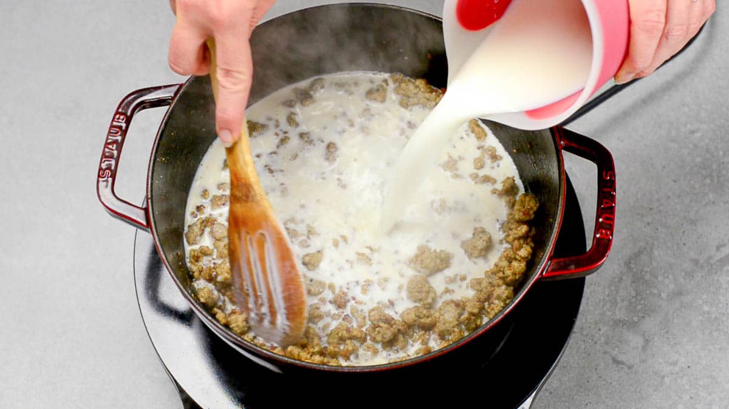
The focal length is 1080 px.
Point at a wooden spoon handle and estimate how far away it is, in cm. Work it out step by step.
Pixel: (237, 148)
Endpoints: (207, 40), (254, 201)
Apparent size = sqrt((254 - 207)**2 + (201 - 40)**2) = 168 px
True size ~ 9.2 cm
Distance from the camera = focal length * true size / apparent size = 1080 * 9.2 / 168 = 59.1 cm
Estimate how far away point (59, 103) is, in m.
0.747
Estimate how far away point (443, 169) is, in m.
0.676
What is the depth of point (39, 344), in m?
0.677
